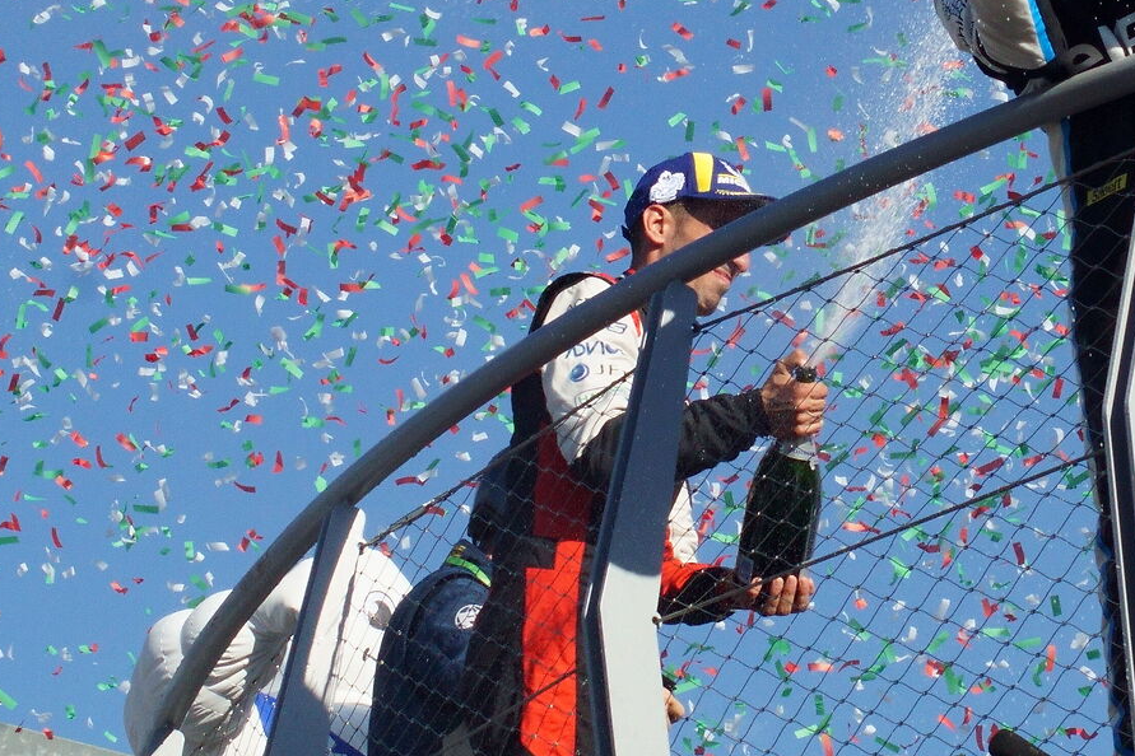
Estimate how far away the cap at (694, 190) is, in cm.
1410.3
